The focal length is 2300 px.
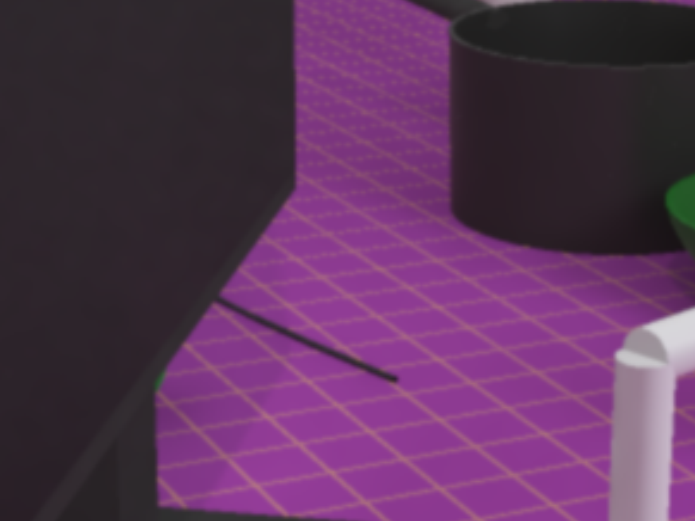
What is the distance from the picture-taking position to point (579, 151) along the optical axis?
135.1 centimetres

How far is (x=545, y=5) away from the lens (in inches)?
59.58

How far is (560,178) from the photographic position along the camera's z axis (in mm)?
1360

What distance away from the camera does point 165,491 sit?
1.04 m

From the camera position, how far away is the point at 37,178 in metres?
0.70

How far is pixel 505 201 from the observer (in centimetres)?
138.6
